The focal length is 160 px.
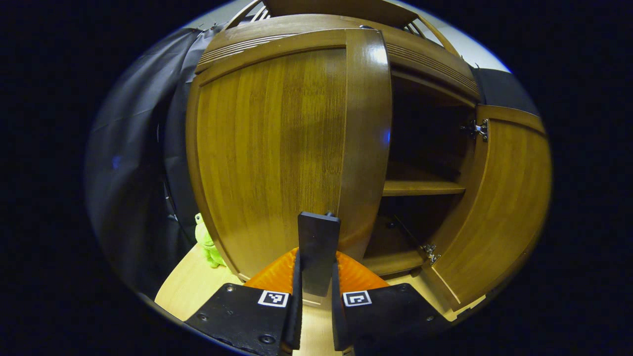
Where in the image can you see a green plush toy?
(207, 242)

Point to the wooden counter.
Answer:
(193,287)

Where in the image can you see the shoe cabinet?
(425, 65)

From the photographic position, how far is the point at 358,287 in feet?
0.216

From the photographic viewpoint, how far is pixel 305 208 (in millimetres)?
133

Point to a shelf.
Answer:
(420, 188)

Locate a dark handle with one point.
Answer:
[319,242]
